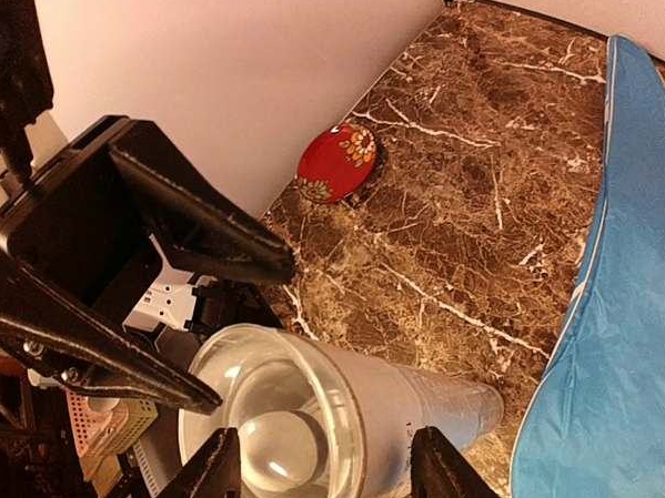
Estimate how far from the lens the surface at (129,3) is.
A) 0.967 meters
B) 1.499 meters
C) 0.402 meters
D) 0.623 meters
C
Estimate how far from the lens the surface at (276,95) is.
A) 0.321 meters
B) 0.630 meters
B
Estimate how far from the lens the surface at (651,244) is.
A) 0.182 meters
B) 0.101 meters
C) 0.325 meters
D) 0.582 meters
C
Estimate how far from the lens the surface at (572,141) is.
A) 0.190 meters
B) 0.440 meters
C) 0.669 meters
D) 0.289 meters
B
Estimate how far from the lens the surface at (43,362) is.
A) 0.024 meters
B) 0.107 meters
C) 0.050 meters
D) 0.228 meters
B
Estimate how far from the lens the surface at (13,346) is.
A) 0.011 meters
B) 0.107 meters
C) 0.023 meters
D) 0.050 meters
B
